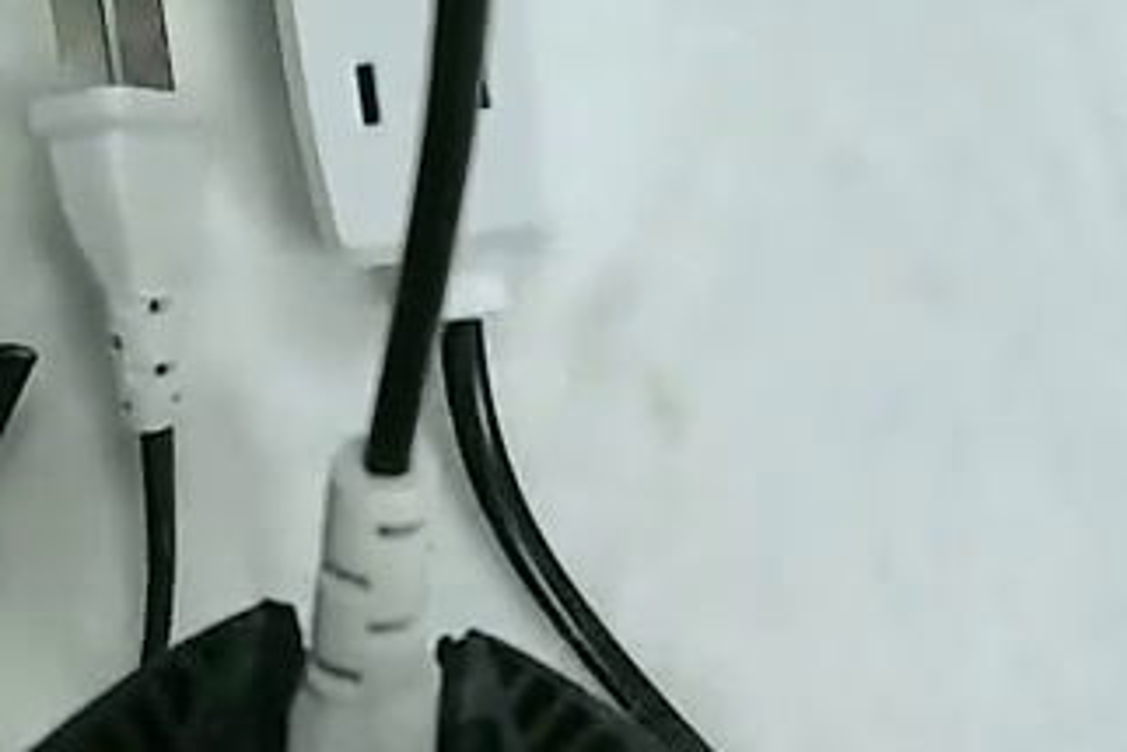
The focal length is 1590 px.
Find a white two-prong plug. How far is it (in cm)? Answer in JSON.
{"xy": [127, 141], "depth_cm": 17.3}
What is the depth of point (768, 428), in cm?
18.7
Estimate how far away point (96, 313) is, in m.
0.20
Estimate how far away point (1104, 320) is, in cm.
18.0
